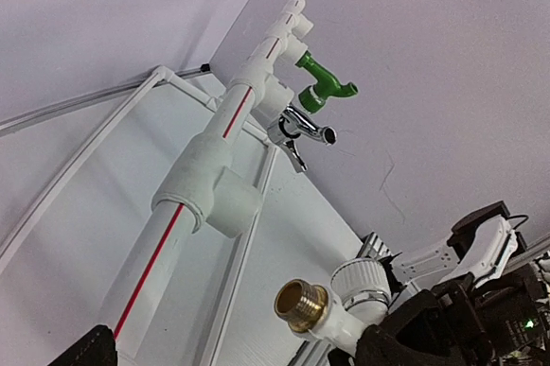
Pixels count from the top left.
Question: For alignment with the green faucet at [324, 80], how should the TCP move across and up or down in its own frame? Roughly is fine. Spell it out.
Answer: Twelve centimetres to the right and three centimetres up

Question: Report the distance the green faucet at [324, 80] lies ahead of the fingertips along the gripper's heading. Roughly is fine. Spell it out.
Answer: Forty centimetres

